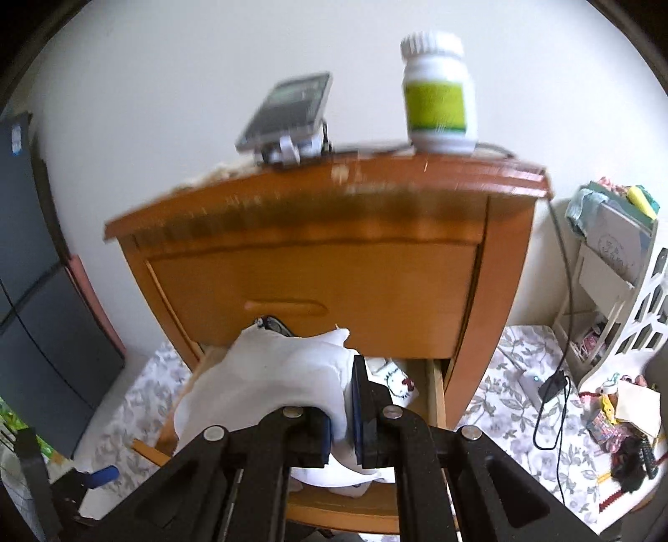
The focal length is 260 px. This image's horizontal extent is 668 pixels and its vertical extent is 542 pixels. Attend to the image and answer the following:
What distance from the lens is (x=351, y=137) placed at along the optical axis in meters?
0.48

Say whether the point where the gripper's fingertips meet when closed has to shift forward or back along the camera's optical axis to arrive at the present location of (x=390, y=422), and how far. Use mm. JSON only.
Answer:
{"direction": "back", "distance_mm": 55}

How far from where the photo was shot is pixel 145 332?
1.14 metres

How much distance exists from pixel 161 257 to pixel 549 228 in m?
0.79

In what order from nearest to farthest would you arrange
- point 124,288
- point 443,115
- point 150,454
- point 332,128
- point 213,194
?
point 443,115, point 213,194, point 150,454, point 332,128, point 124,288

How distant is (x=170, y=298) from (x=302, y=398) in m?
0.31

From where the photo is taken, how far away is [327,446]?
69 millimetres

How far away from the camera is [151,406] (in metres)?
0.53

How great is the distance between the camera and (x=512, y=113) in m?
0.36

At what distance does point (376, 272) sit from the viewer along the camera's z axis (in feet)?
0.74

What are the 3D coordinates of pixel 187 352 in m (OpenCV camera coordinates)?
(-0.246, 0.096, 0.357)

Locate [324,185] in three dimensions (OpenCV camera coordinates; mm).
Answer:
(-9, -70, 157)

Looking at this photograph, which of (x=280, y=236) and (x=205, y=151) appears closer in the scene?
(x=280, y=236)

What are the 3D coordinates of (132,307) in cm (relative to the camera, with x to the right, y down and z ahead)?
(-108.4, 7.3, 102.8)

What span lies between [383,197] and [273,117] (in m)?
0.14

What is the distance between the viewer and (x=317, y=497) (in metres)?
0.24

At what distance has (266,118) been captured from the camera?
7.80 inches

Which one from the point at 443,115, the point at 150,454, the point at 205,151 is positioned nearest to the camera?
the point at 443,115

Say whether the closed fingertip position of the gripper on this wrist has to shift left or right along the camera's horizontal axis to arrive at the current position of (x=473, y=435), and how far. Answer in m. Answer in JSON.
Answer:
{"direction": "right", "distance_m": 0.040}

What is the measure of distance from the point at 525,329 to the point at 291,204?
0.73 metres

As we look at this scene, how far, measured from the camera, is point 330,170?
0.15 metres

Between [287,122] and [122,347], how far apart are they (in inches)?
74.73

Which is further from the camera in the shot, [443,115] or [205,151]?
[205,151]

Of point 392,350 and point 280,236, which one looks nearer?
point 280,236

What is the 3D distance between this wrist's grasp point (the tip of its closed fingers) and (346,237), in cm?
11.5

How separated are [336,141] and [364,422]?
56.0 cm

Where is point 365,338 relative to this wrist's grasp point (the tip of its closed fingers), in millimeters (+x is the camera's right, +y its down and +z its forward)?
(29, 13, 148)
